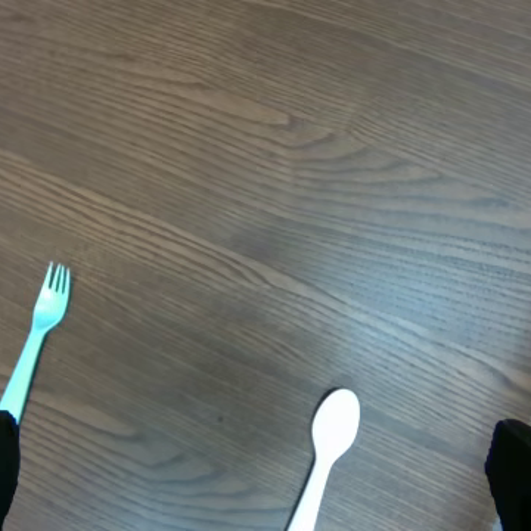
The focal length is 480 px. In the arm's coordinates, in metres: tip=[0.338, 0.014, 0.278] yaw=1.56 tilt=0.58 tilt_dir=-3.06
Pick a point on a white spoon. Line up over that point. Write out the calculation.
White spoon: pixel (337, 419)
Spot straight below the gripper: (279, 353)
Error right in the image ≈ 0.044 m
Error up in the image ≈ -0.050 m
Image right, in the arm's axes = (cos(yaw), sin(yaw)) = (cos(1.56), sin(1.56)) = (0.011, 1.000)
Image up, in the arm's axes = (-sin(yaw), cos(yaw)) = (-1.000, 0.011)
Move = error right × image right + error up × image up = 0.044 × (0.011, 1.000) + (-0.050) × (-1.000, 0.011) = (0.050, 0.043) m
New position = tip + move = (0.338, 0.014) + (0.050, 0.043) = (0.388, 0.057) m
Length of the move = √(0.050² + 0.043²) = 0.066 m
Lined up before the move (within 0.02 m)? 0.066 ≥ 0.02, so no
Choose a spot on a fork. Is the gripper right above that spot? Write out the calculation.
Fork: pixel (55, 289)
Spot straight below the gripper: (279, 353)
Error right in the image ≈ -0.183 m
Error up in the image ≈ 0.048 m
Image right, in the arm's axes = (cos(yaw), sin(yaw)) = (cos(1.56), sin(1.56)) = (0.011, 1.000)
Image up, in the arm's axes = (-sin(yaw), cos(yaw)) = (-1.000, 0.011)
Move = error right × image right + error up × image up = -0.183 × (0.011, 1.000) + 0.048 × (-1.000, 0.011) = (-0.050, -0.182) m
New position = tip + move = (0.338, 0.014) + (-0.050, -0.182) = (0.288, -0.168) m
Length of the move = √((-0.050)² + (-0.182)²) = 0.189 m
Lined up (within 0.02 m)? 0.189 ≥ 0.02, so no
